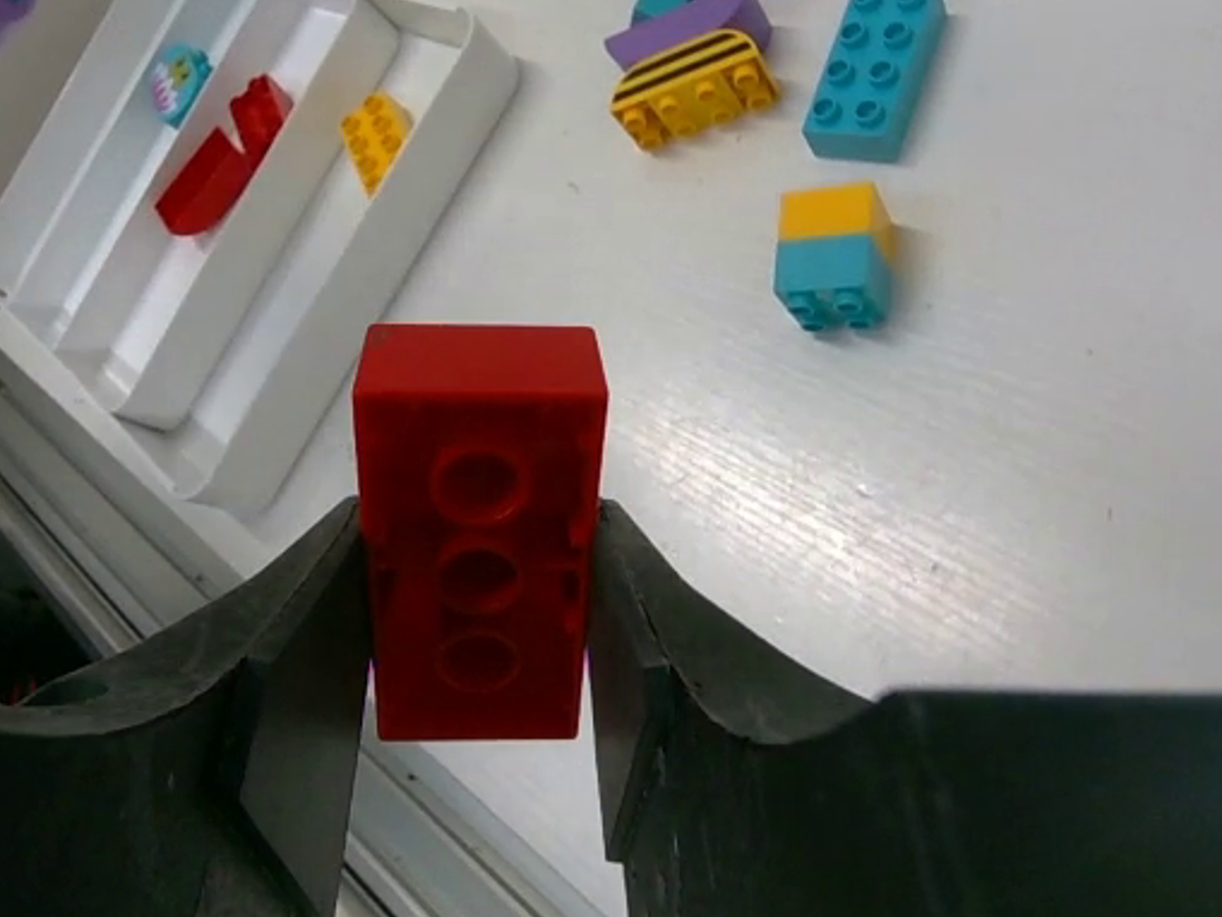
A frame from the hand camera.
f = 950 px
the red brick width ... 30 mm.
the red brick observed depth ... 122 mm.
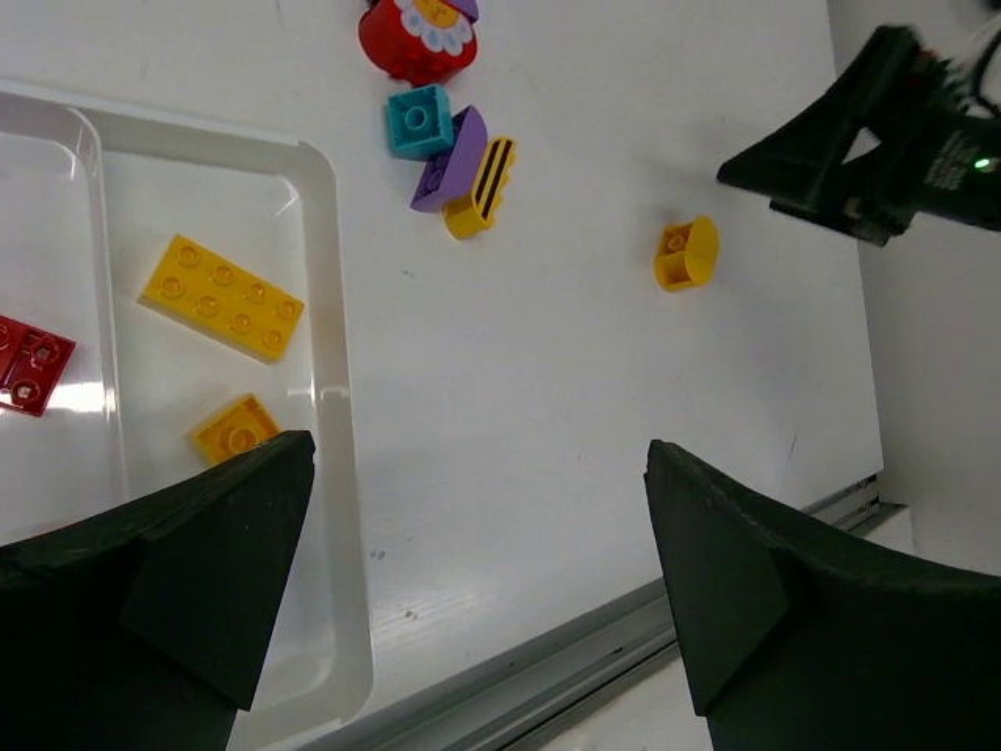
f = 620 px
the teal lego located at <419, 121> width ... 38 mm.
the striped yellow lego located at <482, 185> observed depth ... 363 mm.
